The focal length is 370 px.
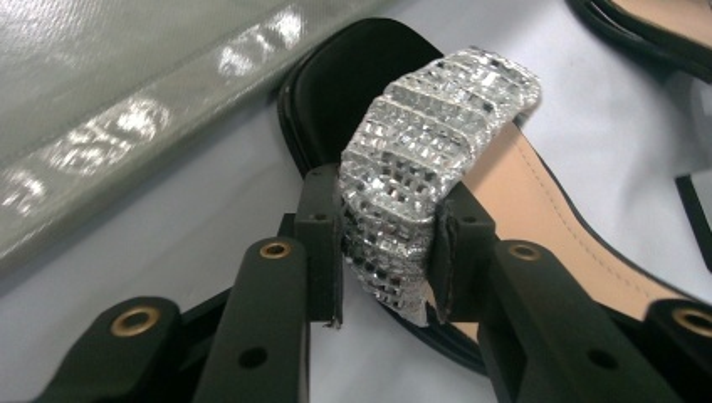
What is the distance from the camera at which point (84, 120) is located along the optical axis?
0.380ft

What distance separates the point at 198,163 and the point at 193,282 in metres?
0.04

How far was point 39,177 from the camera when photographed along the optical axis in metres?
0.11

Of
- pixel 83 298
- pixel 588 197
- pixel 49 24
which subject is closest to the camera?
pixel 83 298

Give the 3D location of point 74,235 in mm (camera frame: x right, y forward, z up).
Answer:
(-81, 104, -10)

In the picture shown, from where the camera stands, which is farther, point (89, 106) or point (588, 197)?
point (588, 197)

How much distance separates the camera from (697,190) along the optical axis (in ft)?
0.55

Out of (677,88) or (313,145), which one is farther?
(677,88)

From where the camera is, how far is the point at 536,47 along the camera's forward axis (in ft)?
0.63

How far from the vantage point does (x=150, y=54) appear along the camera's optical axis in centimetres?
13.1

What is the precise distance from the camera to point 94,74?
12.3 centimetres

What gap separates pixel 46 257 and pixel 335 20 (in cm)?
13.6

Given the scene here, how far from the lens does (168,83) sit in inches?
5.05

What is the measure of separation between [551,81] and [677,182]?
7.8cm

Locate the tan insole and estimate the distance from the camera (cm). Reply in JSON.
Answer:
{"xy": [544, 227], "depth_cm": 13.5}

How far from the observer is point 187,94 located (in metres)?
0.13

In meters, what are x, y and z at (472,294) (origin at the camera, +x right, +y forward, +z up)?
(0.026, 0.081, -0.021)

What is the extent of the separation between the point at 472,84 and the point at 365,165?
38 mm
